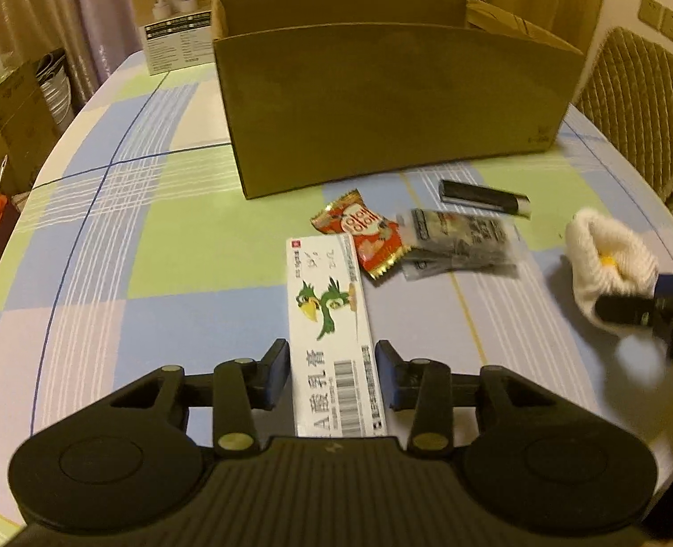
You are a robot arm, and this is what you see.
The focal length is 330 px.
point (447, 418) distance from lens:
3 inches
point (441, 425) depth estimate:
3 inches
3D distance between point (294, 104) and point (255, 311):
5 inches
point (255, 311) camera distance:
8 inches
